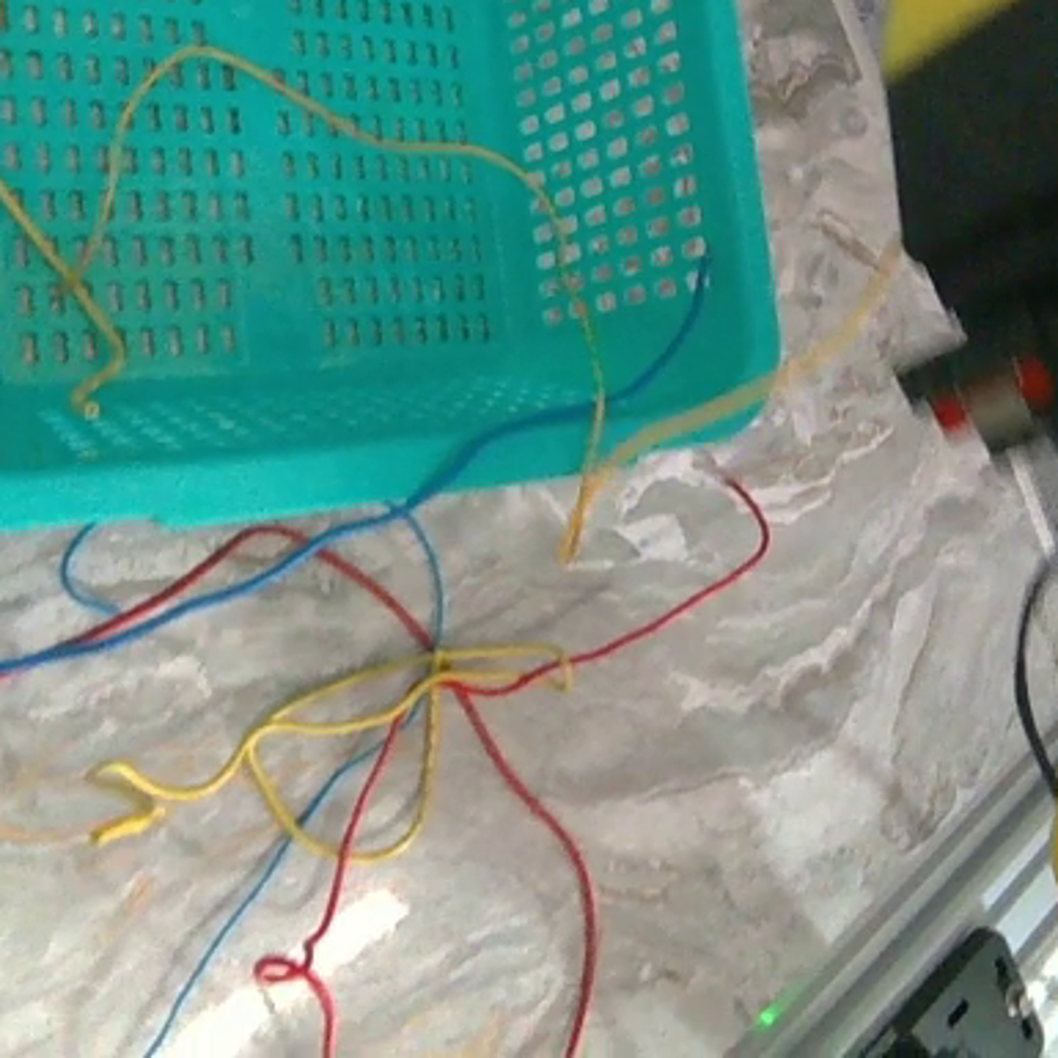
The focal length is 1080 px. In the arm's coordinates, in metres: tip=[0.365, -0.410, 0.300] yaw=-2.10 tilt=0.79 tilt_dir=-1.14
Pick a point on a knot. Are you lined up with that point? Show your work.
Knot: pixel (430, 688)
Where the gripper would land if it went straight down: (62, 653)
Gap right in the image ≈ 0.126 m
Gap up in the image ≈ -0.015 m
Image right, in the arm's axes = (cos(yaw), sin(yaw)) = (cos(-2.10), sin(-2.10)) = (-0.505, -0.863)
Image up, in the arm's axes = (-sin(yaw), cos(yaw)) = (0.863, -0.505)
Move = gap right · image right + gap up · image up = 0.126 · (-0.505, -0.863) + (-0.015) · (0.863, -0.505) = (-0.077, -0.101) m
New position = tip + move = (0.365, -0.410) + (-0.077, -0.101) = (0.288, -0.511) m
Length of the move = √((-0.077)² + (-0.101)²) = 0.127 m
Lined up (within 0.02 m)? 0.127 ≥ 0.02, so no
